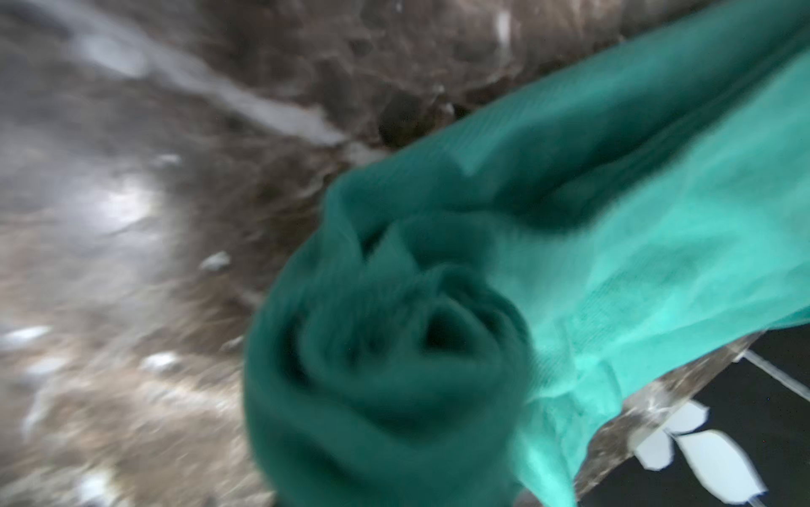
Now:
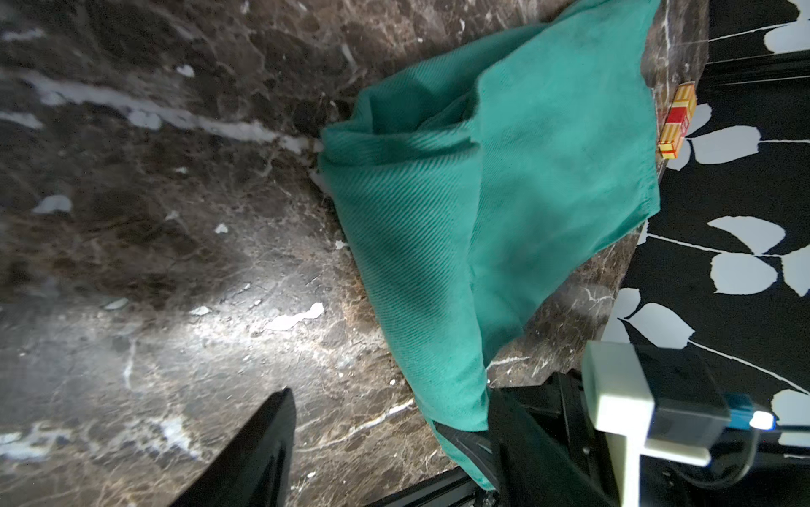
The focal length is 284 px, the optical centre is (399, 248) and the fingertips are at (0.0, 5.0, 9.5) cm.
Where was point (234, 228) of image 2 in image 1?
[240, 261]
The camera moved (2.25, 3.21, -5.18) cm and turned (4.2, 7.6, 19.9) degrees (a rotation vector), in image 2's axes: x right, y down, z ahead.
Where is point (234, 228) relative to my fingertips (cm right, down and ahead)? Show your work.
Match in image 1: (240, 261)
Lens distortion: small
Without the rotation = (240, 261) rotated by (-4.2, -7.6, -19.9) degrees = (204, 350)
Parallax in y = 350 - 228 = 122 px
Pixels from centre = 350 - 248 = 102 px
Depth = (focal length × move down - pixels from centre × move ahead) / parallax = (284 × 3.21 - 102 × (-5.18)) / 122 = (911.64 - (-528.36)) / 122 = 1440 / 122 = 11.8 cm
Right of the camera = (x - centre x) × depth / focal length = (234 - 399) × 11.8 / 284 = -6.9 cm
Down from the camera = (y - centre y) × depth / focal length = (228 - 248) × 11.8 / 284 = -0.8 cm
Offset = (right, down, depth) - fingertips = (-6.9, -0.8, 11.8) - (0.0, 5.0, 9.5) = (-6.9, -5.8, 2.3) cm
Is that point where the fingertips would close? no
